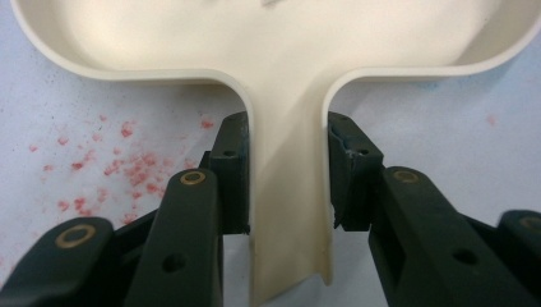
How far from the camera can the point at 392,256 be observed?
0.215 feet

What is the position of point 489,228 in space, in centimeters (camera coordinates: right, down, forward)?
(4.9, 1.7, 6.1)

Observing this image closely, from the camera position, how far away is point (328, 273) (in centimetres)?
9.0

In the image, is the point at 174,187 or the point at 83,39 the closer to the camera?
the point at 174,187

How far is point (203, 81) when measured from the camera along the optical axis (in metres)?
0.09

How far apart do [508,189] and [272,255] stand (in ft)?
0.32

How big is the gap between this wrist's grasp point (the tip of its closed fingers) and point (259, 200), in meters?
0.03

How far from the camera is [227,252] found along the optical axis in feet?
0.37

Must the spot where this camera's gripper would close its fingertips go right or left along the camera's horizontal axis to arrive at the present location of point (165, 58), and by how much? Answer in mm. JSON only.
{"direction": "left", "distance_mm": 43}

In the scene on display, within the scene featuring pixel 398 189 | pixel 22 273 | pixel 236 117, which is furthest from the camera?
pixel 236 117

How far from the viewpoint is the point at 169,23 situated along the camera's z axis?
9.9 cm

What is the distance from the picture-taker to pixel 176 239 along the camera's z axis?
2.00 inches

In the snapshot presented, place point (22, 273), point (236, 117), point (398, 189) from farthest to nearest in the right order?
1. point (236, 117)
2. point (398, 189)
3. point (22, 273)

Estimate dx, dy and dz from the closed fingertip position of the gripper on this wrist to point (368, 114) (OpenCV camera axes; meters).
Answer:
(0.034, -0.011, 0.002)

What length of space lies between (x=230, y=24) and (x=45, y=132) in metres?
0.09

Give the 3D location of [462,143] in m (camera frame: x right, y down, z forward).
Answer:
(0.076, -0.004, 0.110)

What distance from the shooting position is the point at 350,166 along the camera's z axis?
0.07 m

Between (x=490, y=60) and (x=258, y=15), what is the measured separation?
77 mm

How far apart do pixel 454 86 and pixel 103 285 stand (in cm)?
12.9

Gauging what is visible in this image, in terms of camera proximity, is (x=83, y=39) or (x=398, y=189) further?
(x=83, y=39)

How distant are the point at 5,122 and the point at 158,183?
66 mm

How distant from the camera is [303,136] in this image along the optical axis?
9.8 centimetres

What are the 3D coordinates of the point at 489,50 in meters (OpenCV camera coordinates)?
(0.074, -0.035, 0.093)

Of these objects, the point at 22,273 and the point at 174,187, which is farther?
the point at 174,187

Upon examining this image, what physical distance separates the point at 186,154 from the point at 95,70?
4.2cm

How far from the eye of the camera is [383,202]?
6.8cm

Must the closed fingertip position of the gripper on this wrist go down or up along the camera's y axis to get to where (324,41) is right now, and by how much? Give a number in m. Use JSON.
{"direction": "up", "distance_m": 0.036}
